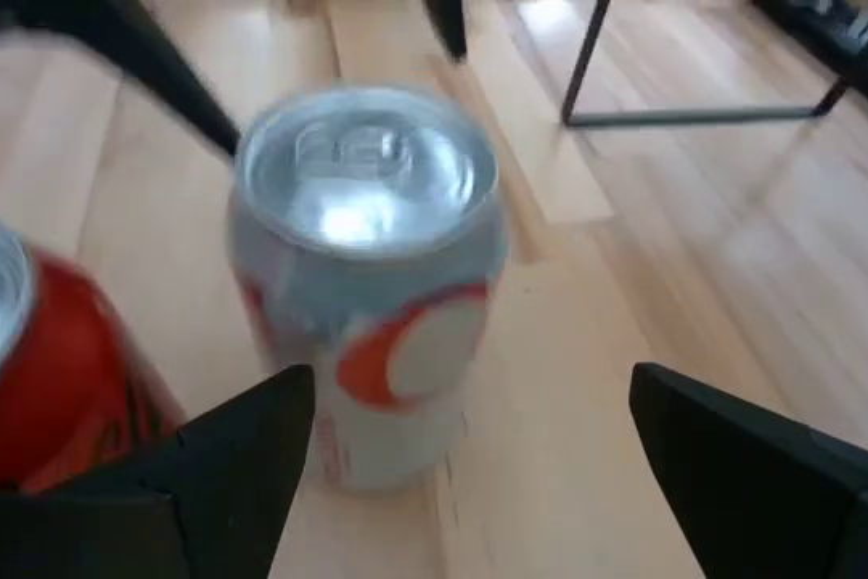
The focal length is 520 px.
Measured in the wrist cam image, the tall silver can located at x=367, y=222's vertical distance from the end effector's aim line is three centimetres up.
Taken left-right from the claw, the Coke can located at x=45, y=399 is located seven centimetres to the left.
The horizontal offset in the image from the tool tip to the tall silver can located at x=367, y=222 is two centimetres to the left.
